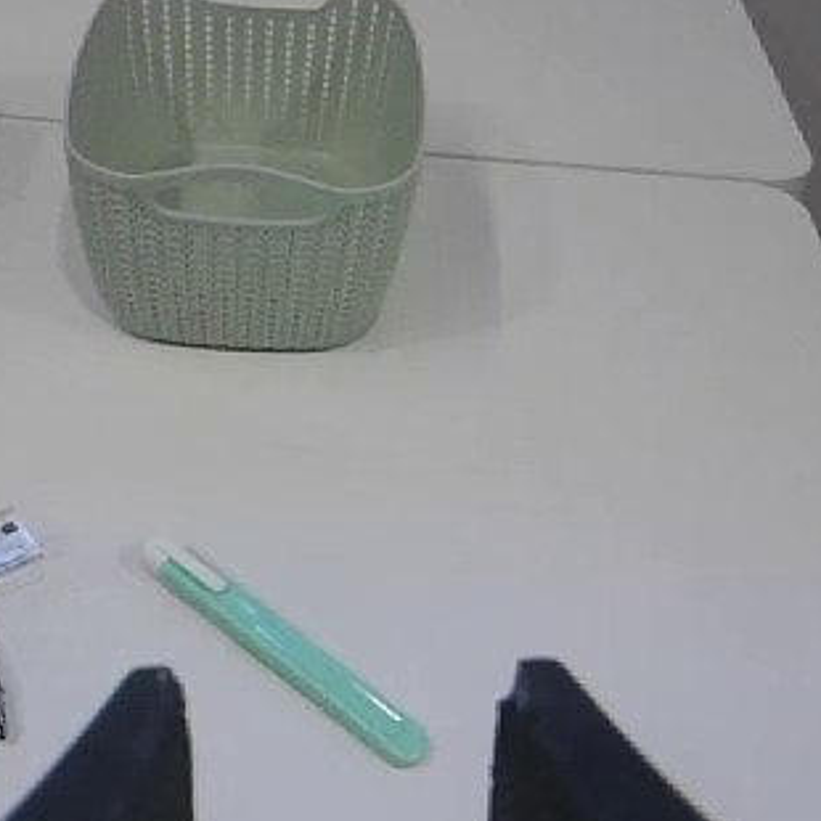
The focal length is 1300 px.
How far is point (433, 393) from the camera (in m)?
0.571
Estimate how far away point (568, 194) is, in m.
0.706
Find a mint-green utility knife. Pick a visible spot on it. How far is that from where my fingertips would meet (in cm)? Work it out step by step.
Where the fingertips would meet: at (335, 701), depth: about 12.1 cm
Mint-green utility knife: at (287, 652), depth: about 44.5 cm
Forward = object depth - fingertip depth = 44.5 - 12.1 = 32.4 cm
Right of the fingertips: about -2.0 cm
Down from the fingertips: about 5.1 cm
Distance = sqrt(forward^2 + right^2 + down^2) = sqrt(32.4^2 + (-2.0)^2 + 5.1^2) = 32.9 cm
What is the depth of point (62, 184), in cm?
67.6
